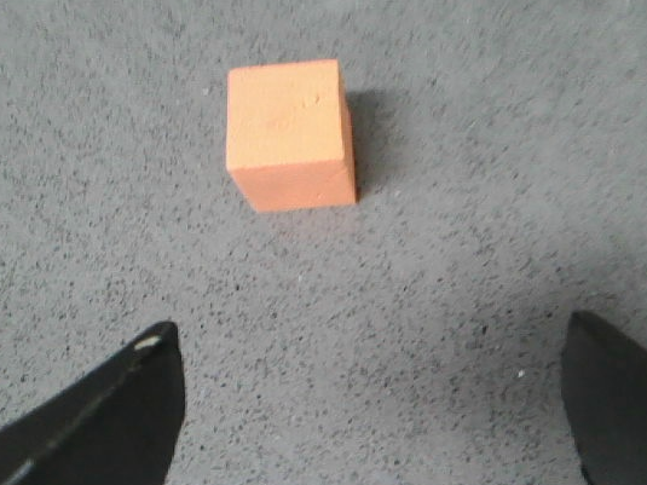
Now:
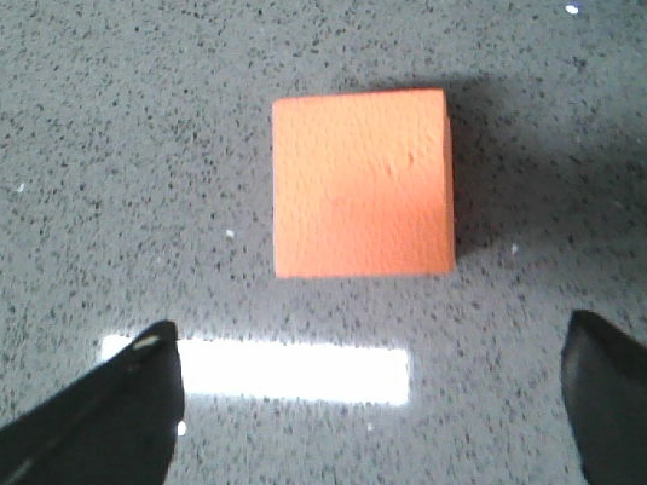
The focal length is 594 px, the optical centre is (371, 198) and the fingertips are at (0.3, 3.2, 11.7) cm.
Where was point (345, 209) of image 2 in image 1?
[275, 128]
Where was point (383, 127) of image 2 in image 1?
[300, 81]
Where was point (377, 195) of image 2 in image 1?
[296, 119]
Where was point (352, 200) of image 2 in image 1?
[279, 122]
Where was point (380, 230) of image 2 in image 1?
[298, 138]
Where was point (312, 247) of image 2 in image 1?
[252, 150]
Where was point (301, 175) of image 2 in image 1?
[246, 109]
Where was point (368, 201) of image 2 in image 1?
[290, 122]
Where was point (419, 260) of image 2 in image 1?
[323, 154]
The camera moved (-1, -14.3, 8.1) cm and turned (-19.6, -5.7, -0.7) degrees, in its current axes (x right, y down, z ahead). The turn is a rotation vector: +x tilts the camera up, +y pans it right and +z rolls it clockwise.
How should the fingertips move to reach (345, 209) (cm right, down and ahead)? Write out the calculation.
Match in image 1: (275, 128)
Lens distortion: small
Without the rotation = (275, 128) rotated by (19.6, 5.7, 0.7) degrees = (331, -95)
Shift in y = -95 - 209 = -304 px
Pixels from centre = -95 - 198 = -293 px
Depth = (focal length × move down - pixels from centre × move ahead) / shift = (594 × (-14.3) - (-293) × 8.1) / (-304) = (-8494.2 - (-2373.3)) / (-304) = -6120.9 / (-304) = 20.1 cm
Right of the camera = (x - centre x) × depth / focal length = (345 - 371) × 20.1 / 594 = -0.9 cm
Down from the camera = (y - centre y) × depth / focal length = (209 - 198) × 20.1 / 594 = 0.4 cm
Offset = (right, down, depth) - fingertips = (-0.9, 0.4, 20.1) - (0.3, 3.2, 11.7) = (-1.2, -2.8, 8.4) cm
Between the fingers? no
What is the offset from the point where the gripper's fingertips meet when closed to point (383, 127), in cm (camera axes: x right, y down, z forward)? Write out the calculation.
Match in image 1: (300, 81)
Lens distortion: small
Without the rotation = (300, 81) rotated by (19.6, 5.7, 0.7) degrees = (357, -154)
Shift in y = -154 - 127 = -281 px
Pixels from centre = -154 - 198 = -352 px
Depth = (focal length × move down - pixels from centre × move ahead) / shift = (594 × (-14.3) - (-352) × 8.1) / (-281) = (-8494.2 - (-2851.2)) / (-281) = -5643 / (-281) = 20.1 cm
Right of the camera = (x - centre x) × depth / focal length = (383 - 371) × 20.1 / 594 = 0.4 cm
Down from the camera = (y - centre y) × depth / focal length = (127 - 198) × 20.1 / 594 = -2.4 cm
Offset = (right, down, depth) - fingertips = (0.4, -2.4, 20.1) - (0.3, 3.2, 11.7) = (0.1, -5.6, 8.4) cm
Between the fingers? no
